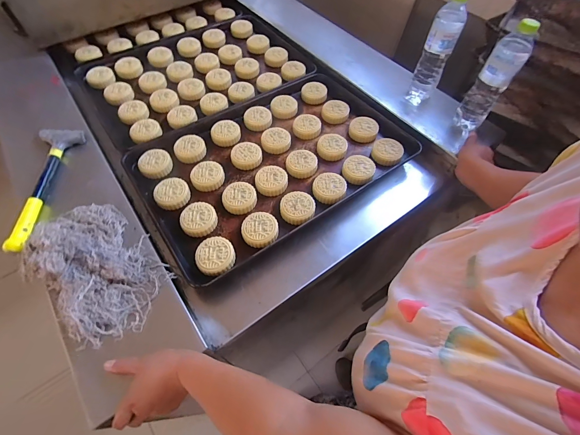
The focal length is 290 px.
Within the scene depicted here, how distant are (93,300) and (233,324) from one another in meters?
0.224

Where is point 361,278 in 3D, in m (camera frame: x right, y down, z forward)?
(0.321, 0.275, 1.314)

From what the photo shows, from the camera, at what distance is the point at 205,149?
2.311ft

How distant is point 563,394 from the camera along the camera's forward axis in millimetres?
140

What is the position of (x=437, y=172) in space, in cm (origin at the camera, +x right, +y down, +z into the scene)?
(35.7, -11.0, 71.2)

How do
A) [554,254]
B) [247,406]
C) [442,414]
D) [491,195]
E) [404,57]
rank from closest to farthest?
[442,414] < [554,254] < [247,406] < [491,195] < [404,57]

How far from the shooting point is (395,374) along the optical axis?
0.241 meters

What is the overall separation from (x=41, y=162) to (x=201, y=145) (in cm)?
34.0

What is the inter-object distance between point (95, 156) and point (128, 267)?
33.0cm

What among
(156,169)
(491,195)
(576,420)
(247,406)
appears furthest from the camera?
(156,169)

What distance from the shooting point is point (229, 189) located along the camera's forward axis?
0.621m

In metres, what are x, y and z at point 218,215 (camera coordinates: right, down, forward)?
(-0.149, -0.005, 0.613)

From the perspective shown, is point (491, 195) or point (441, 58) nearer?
point (491, 195)

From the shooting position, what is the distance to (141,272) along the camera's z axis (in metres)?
0.502

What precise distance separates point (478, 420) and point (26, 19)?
1196 millimetres

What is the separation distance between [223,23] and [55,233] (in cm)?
84.9

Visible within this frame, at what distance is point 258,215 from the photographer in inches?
23.02

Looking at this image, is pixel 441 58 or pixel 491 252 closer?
pixel 491 252

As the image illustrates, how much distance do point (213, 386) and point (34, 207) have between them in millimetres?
501

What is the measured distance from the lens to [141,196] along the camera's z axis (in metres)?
0.629

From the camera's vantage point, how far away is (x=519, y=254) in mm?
236

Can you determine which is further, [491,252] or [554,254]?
[491,252]

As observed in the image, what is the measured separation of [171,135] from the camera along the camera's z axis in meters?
0.709
